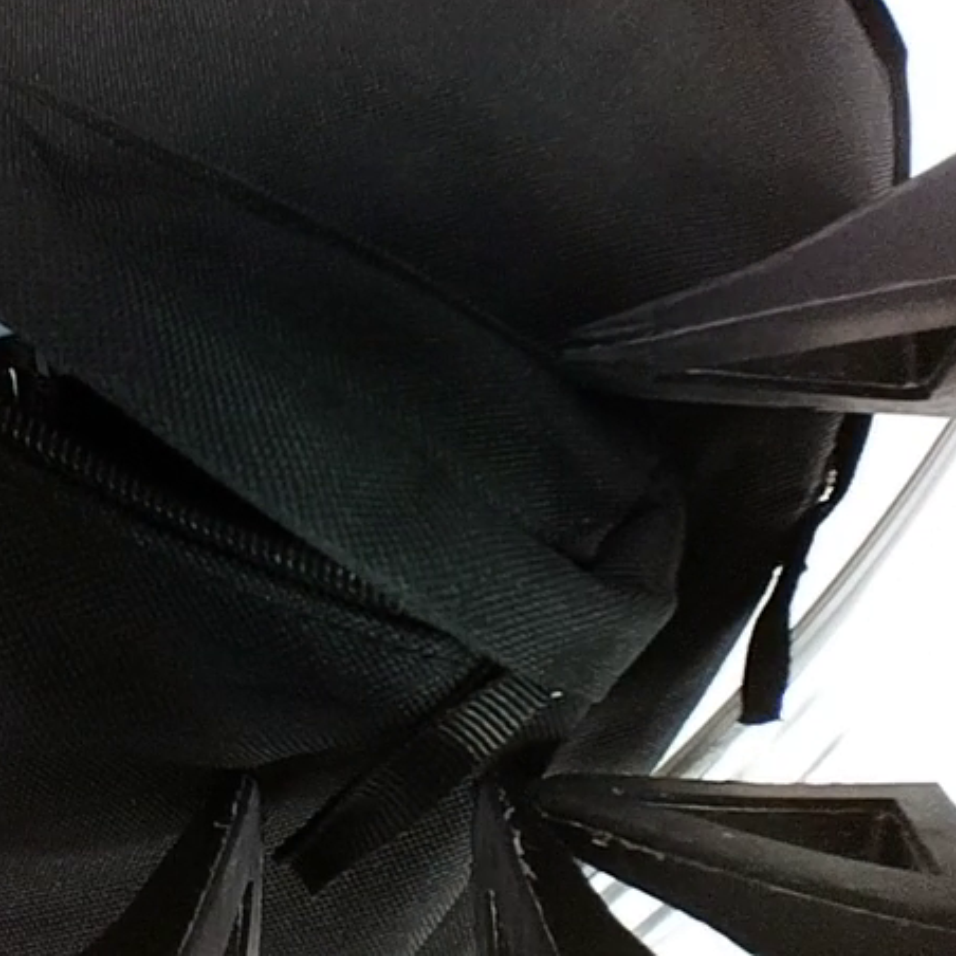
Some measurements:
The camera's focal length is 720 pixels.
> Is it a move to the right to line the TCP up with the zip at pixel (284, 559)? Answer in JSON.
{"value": false}
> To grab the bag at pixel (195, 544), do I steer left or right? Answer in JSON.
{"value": "left"}
